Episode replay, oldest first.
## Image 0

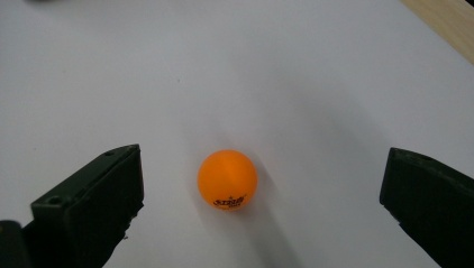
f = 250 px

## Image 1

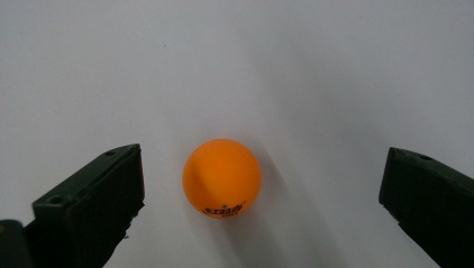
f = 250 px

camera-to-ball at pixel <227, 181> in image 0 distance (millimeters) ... 148
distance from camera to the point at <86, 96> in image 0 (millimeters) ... 210
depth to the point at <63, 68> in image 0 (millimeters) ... 221
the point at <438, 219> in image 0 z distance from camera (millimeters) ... 70
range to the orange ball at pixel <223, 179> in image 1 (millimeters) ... 109
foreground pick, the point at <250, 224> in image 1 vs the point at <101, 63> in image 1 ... point at <250, 224> in image 1
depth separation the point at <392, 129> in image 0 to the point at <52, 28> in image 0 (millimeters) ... 37
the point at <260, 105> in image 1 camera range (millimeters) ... 158
